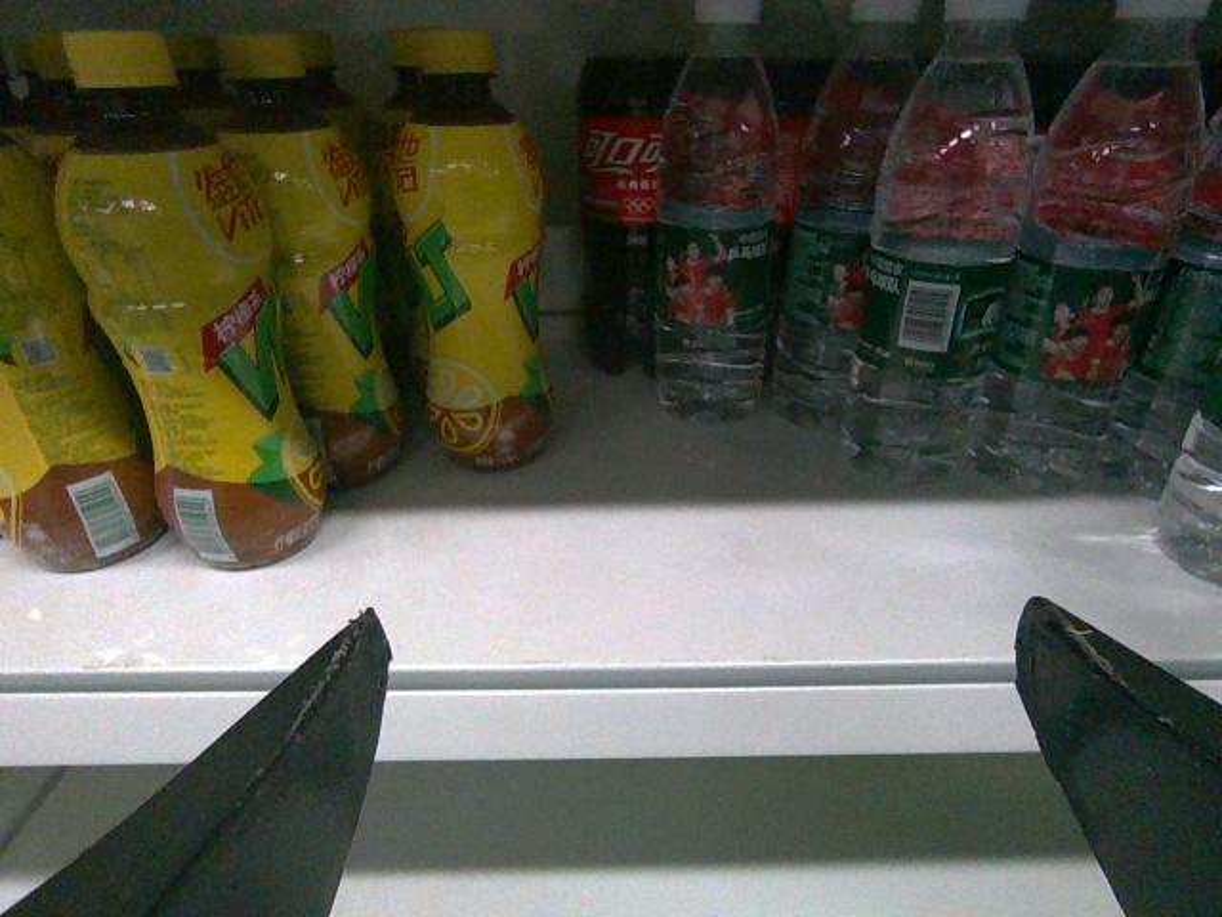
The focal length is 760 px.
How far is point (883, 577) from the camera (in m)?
0.333
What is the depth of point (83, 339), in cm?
29.3
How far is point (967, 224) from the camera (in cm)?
33.0
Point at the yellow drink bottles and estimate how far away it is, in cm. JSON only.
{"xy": [191, 342], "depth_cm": 27.4}
